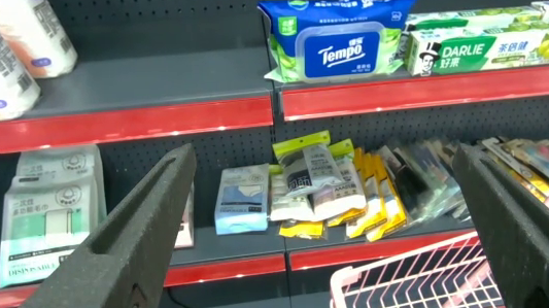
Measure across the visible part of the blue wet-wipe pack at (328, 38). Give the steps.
Real span ≈ 16.4 cm
Endpoints: (270, 44), (401, 31)
Span in the image = sqrt((401 - 270)^2 + (44 - 31)^2) = 132 px
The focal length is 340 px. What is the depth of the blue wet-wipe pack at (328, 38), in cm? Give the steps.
Depth = focal length * real span / span in the image = 340 * 16.4 / 132 = 42.2 cm
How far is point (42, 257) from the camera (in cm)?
71.3
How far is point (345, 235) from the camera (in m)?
0.77
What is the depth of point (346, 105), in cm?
46.5
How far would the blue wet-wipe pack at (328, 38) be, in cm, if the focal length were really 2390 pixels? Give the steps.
Depth = focal length * real span / span in the image = 2390 * 16.4 / 132 = 296.9 cm
